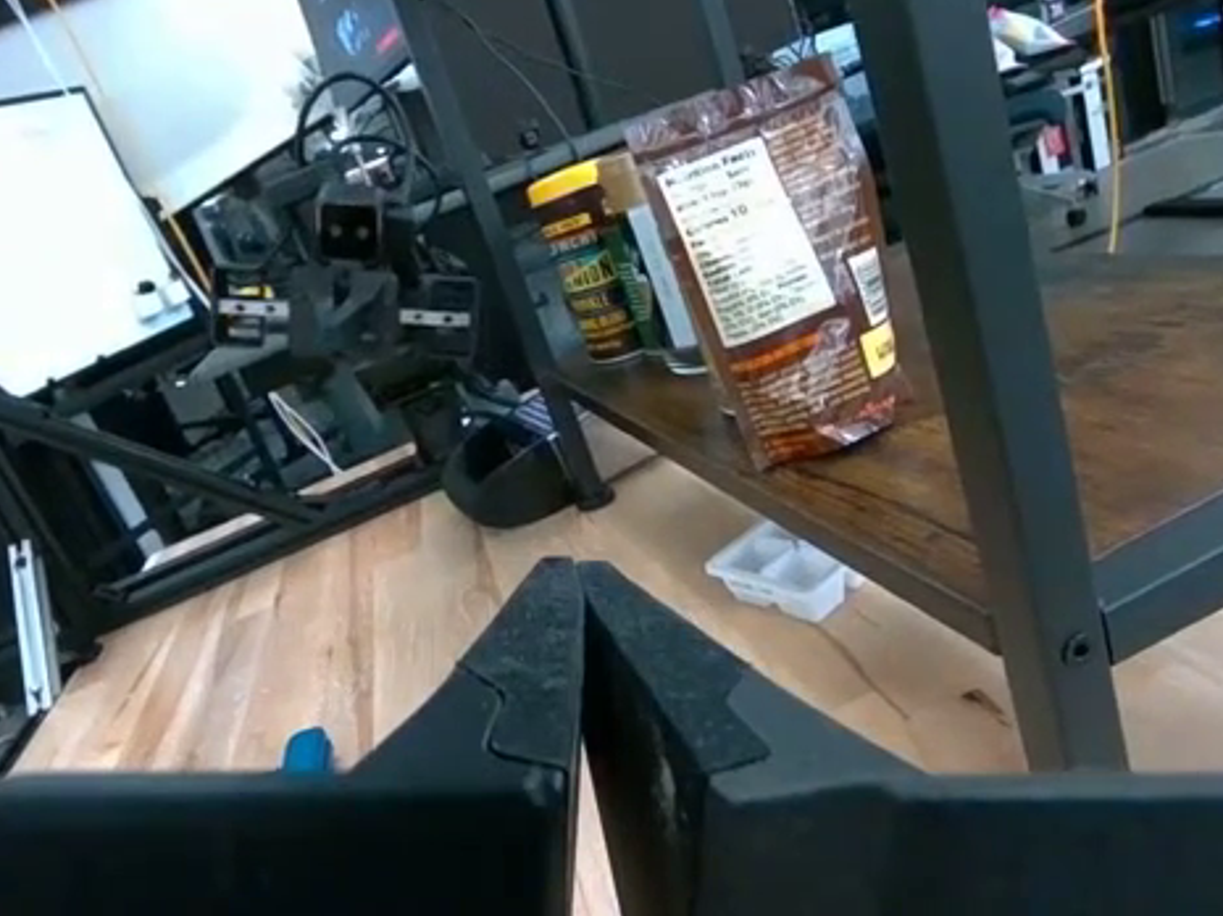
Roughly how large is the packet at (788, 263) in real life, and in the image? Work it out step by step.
Physical size: about 12.4 cm
Edges: (726, 90), (851, 439)
Apparent size = sqrt((851 - 726)^2 + (439 - 90)^2) = 371 px
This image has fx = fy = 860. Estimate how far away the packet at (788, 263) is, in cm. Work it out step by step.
Depth = focal length * physical size / apparent size = 860 * 12.4 / 371 = 28.7 cm
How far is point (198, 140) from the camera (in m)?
3.367
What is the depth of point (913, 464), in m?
0.266
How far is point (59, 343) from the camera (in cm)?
299.9
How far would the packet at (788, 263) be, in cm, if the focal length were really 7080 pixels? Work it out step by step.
Depth = focal length * physical size / apparent size = 7080 * 12.4 / 371 = 236.6 cm
